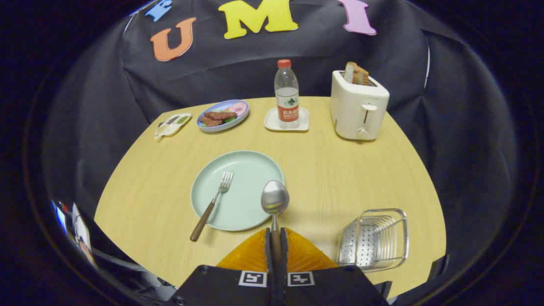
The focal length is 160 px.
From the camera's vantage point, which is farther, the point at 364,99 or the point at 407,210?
the point at 364,99

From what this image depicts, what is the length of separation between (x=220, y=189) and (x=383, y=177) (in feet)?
1.242

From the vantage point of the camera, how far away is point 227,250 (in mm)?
236

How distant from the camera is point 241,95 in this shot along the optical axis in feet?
2.540

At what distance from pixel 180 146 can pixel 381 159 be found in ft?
2.081

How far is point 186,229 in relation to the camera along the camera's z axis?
0.896 ft

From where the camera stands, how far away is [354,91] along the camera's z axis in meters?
0.295

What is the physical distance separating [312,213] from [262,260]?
221 mm

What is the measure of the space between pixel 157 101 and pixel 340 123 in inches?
42.87

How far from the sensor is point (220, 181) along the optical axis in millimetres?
359

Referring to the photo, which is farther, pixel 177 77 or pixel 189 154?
pixel 177 77

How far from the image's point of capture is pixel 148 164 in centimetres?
45.5

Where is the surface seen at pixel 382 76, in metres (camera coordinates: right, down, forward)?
(0.546, -0.458, 0.557)

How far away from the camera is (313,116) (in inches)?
20.41

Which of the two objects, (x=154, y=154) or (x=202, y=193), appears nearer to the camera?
(x=202, y=193)

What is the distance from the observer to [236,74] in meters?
0.692

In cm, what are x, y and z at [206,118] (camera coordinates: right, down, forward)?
(-25.1, -15.5, 56.3)

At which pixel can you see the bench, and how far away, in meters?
(354,177), 0.320 meters
